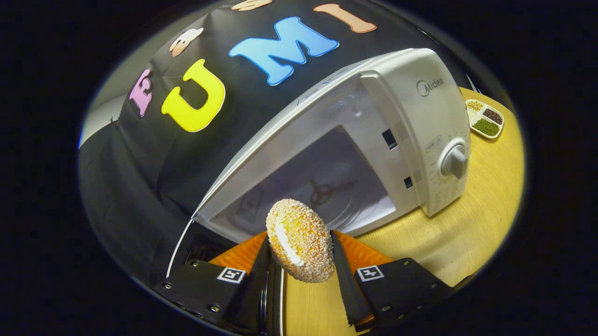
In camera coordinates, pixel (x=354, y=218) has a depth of 9.3 in.
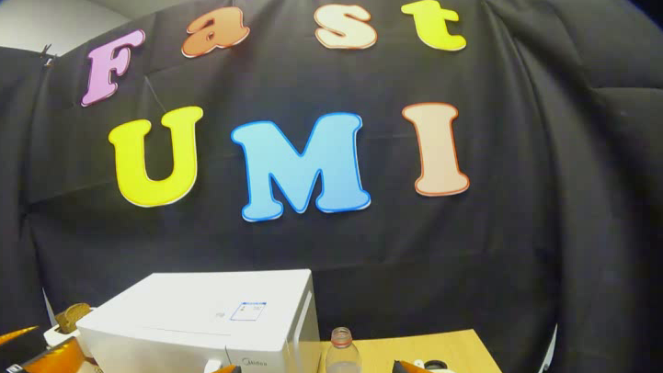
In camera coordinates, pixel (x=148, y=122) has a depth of 30.5 in.
